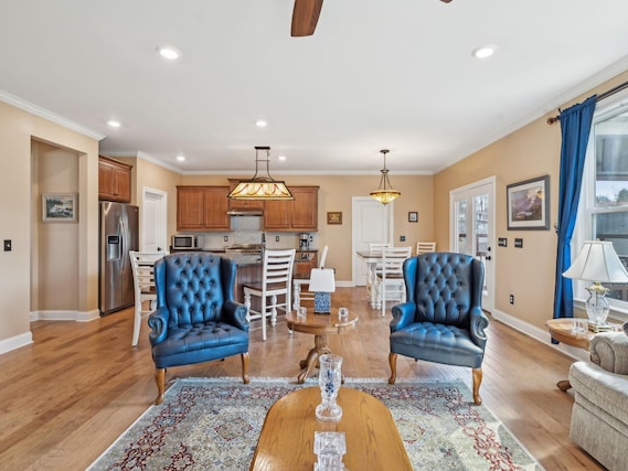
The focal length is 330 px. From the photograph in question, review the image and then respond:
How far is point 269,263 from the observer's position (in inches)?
155

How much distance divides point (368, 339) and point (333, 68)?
2.89 m

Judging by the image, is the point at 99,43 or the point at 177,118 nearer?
the point at 99,43

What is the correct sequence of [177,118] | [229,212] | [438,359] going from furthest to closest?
[229,212] → [177,118] → [438,359]

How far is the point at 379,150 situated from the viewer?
5699 mm

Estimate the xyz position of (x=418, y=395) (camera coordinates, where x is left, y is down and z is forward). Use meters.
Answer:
(-0.81, 1.24, 2.53)

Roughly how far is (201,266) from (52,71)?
7.16 ft

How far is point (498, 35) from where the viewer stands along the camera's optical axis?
2.38 meters

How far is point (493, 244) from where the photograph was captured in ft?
15.7

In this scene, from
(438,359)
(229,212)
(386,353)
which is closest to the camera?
(438,359)

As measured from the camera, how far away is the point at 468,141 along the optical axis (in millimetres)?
5125

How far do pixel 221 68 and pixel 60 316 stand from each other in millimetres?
4220

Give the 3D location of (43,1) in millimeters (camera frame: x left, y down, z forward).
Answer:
(1695, -1470, 2127)

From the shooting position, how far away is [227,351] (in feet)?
8.79

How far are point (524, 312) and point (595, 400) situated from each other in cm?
242

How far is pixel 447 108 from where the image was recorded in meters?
3.80

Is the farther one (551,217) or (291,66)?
(551,217)

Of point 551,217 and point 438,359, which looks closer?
point 438,359

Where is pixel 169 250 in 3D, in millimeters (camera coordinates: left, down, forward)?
(3113, 334, 7236)

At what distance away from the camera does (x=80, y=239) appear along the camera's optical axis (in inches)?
186

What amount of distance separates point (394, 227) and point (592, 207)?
4.43 metres

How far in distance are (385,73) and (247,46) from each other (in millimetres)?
1228

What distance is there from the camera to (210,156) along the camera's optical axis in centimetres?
624
